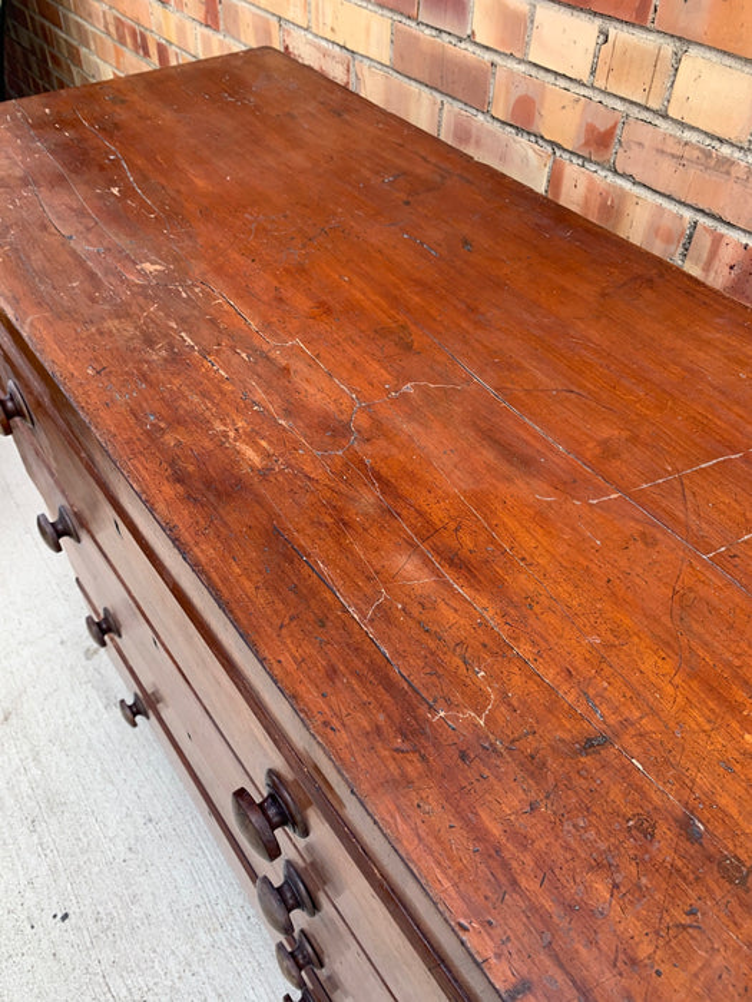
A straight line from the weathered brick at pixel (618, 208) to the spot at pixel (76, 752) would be 4 feet long.
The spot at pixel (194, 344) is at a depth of 4 feet.
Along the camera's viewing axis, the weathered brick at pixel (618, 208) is 4 feet out.
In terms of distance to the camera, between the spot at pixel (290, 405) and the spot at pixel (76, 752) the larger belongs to the spot at pixel (76, 752).
